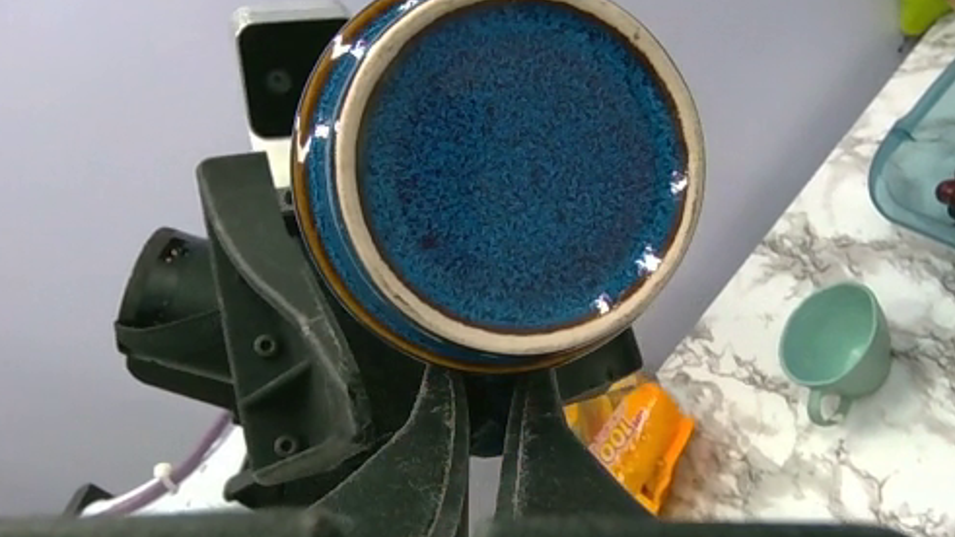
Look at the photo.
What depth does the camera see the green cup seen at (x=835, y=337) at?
642 mm
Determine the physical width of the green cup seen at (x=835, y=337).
84 mm
